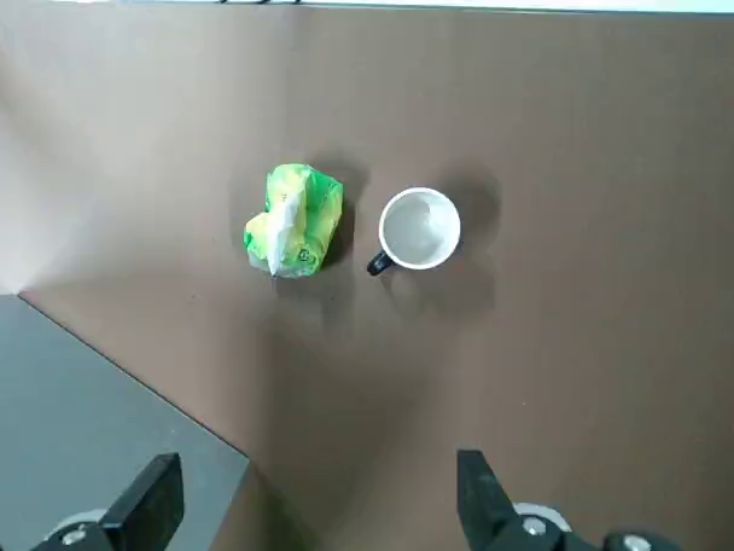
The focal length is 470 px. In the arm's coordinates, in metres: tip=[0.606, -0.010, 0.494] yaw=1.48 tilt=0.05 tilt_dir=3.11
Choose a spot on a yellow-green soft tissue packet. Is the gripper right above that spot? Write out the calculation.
Yellow-green soft tissue packet: pixel (287, 238)
Where the gripper would land: (345, 309)
Offset right in the image ≈ -0.067 m
Offset up in the image ≈ 0.093 m
Image right, in the arm's axes = (cos(yaw), sin(yaw)) = (cos(1.48), sin(1.48)) = (0.091, 0.996)
Image up, in the arm's axes = (-sin(yaw), cos(yaw)) = (-0.996, 0.091)
Move = offset right × image right + offset up × image up = -0.067 × (0.091, 0.996) + 0.093 × (-0.996, 0.091) = (-0.099, -0.058) m
Goal = tip + move = (0.606, -0.010) + (-0.099, -0.058) = (0.507, -0.068) m
Distance to move = √((-0.099)² + (-0.058)²) = 0.115 m
Lined up (within 0.02 m)? 0.115 ≥ 0.02, so no
